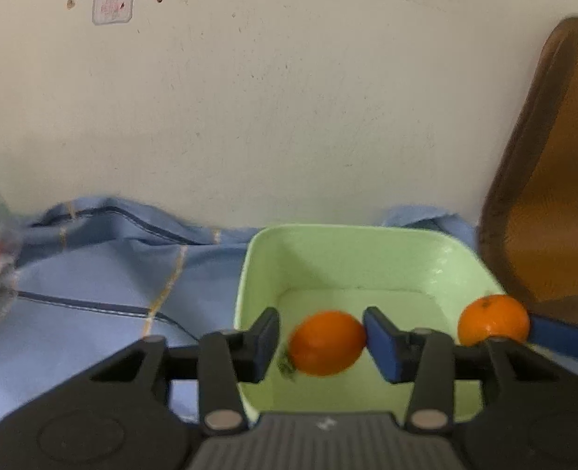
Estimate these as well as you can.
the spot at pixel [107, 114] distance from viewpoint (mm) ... 244
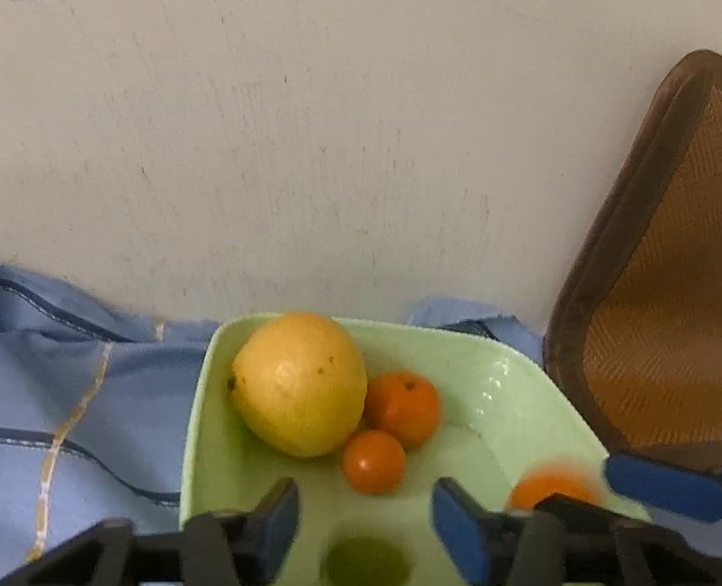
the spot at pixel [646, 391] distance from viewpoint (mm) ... 343
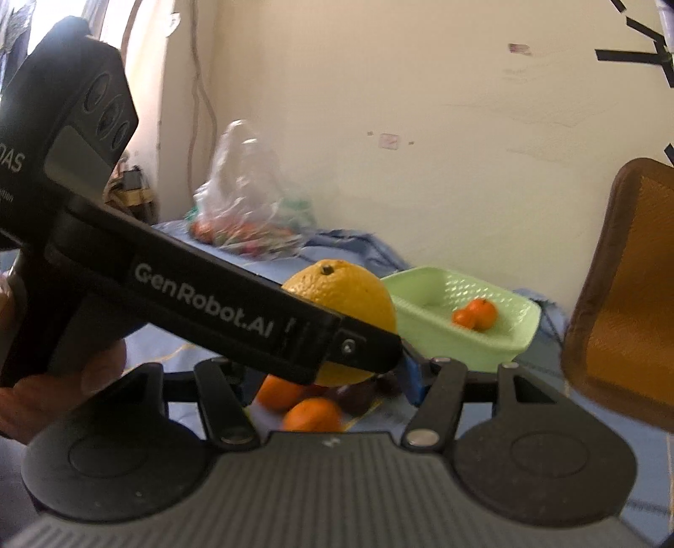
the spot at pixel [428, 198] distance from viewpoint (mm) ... 460
